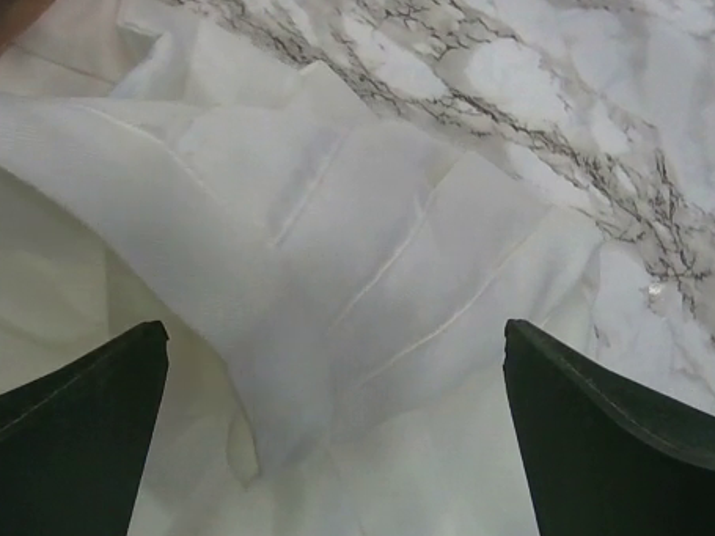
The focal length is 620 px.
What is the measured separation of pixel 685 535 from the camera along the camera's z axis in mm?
67

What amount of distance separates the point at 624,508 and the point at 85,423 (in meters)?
0.086

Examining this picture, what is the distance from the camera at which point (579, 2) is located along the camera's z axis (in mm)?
370

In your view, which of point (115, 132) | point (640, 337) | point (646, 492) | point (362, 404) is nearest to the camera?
point (646, 492)

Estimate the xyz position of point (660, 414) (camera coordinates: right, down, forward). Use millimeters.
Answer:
(43, 21, 88)

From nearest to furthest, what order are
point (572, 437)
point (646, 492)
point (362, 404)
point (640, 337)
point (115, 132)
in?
1. point (646, 492)
2. point (572, 437)
3. point (115, 132)
4. point (362, 404)
5. point (640, 337)

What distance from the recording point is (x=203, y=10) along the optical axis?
0.363 m

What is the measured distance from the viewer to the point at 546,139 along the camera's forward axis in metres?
0.360

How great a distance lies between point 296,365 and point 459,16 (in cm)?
27.9

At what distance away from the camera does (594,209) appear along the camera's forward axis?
0.355 meters

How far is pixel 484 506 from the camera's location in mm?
323

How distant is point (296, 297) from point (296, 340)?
12 mm

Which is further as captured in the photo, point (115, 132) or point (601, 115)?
point (601, 115)

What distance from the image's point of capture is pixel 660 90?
365 mm

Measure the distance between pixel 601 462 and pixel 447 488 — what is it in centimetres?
24.0

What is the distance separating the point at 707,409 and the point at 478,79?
0.229 meters

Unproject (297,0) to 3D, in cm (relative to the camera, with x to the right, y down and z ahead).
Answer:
(-3.6, -16.0, 36.5)

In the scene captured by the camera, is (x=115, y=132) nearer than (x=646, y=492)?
No

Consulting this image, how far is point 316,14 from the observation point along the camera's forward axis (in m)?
0.364

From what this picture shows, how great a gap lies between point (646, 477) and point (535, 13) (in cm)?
35.1

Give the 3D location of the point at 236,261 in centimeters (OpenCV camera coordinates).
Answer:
(-2.8, -0.2, 14.2)

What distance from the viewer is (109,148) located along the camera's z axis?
127mm

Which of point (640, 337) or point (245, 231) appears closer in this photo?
point (245, 231)
